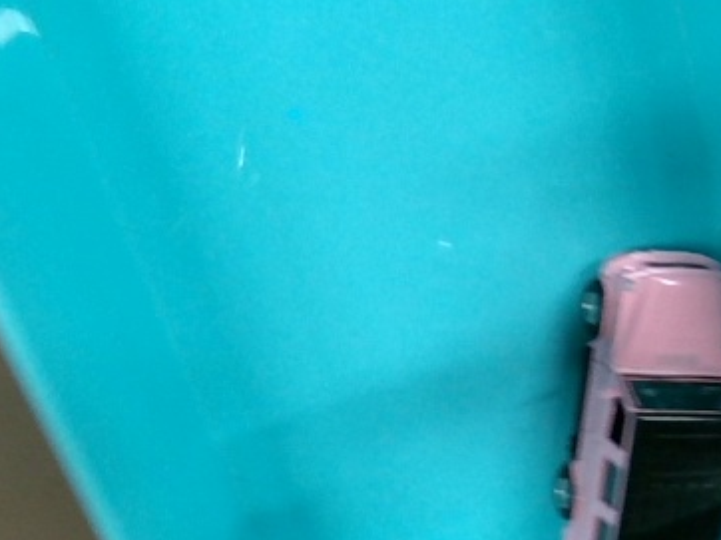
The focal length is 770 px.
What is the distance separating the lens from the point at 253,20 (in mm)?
252

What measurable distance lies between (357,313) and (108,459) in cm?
10.3

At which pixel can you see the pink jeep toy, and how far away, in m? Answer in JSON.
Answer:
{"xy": [656, 419], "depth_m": 0.239}

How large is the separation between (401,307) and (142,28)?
12.4 centimetres

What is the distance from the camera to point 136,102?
0.25 metres

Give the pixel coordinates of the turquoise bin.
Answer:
(38, 238)

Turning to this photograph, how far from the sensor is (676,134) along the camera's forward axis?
0.881 ft

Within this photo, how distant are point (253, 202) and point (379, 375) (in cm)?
7.6

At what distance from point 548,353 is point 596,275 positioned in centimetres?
3.3

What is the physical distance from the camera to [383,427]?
0.28 metres

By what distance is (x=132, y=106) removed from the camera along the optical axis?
25.3 centimetres

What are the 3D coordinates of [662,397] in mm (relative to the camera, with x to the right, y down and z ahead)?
(99, 42, 246)

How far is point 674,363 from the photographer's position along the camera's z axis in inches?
10.03

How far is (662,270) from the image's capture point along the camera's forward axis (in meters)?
0.26

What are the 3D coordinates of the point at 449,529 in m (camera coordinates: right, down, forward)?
(0.035, 0.101, 0.294)

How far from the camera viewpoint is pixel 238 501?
28.5cm
